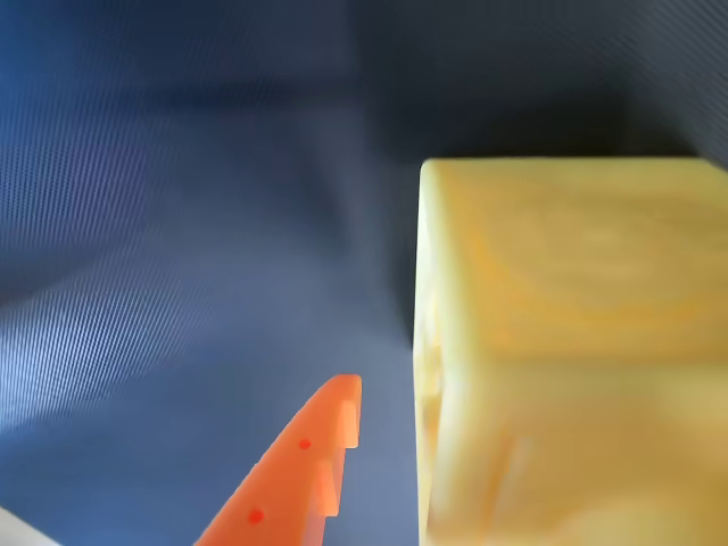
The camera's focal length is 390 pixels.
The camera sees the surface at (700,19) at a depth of 0.130 meters.
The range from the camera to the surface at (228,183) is 0.160 meters.
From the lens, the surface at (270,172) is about 0.158 meters away.
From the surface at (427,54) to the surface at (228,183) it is 0.089 meters.
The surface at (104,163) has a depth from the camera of 0.155 meters.
